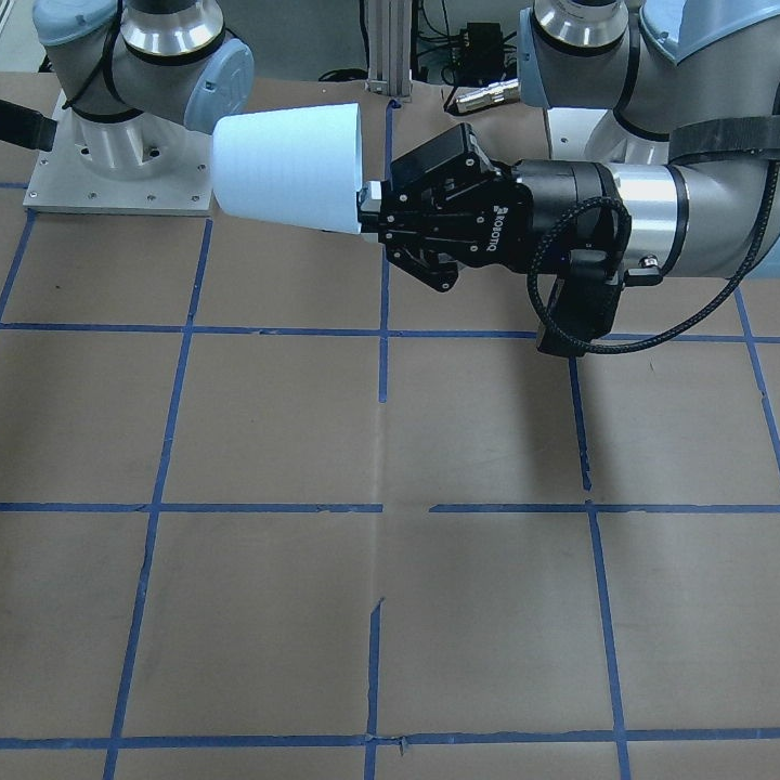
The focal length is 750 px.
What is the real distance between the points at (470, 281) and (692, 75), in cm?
54.2
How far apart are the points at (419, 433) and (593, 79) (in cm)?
49.1
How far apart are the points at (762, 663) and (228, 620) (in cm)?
55.9
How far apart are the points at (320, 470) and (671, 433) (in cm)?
42.4
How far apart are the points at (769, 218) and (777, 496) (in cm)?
48.3
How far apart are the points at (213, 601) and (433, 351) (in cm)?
39.3
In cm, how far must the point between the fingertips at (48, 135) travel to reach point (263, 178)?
15.9
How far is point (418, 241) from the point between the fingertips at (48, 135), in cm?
24.4
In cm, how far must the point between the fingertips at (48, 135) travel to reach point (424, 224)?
24.5
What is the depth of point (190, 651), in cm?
76.8
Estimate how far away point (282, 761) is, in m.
0.72
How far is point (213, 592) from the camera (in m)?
0.80
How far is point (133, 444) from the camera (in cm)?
87.5
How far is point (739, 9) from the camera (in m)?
0.48
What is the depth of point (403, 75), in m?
1.16
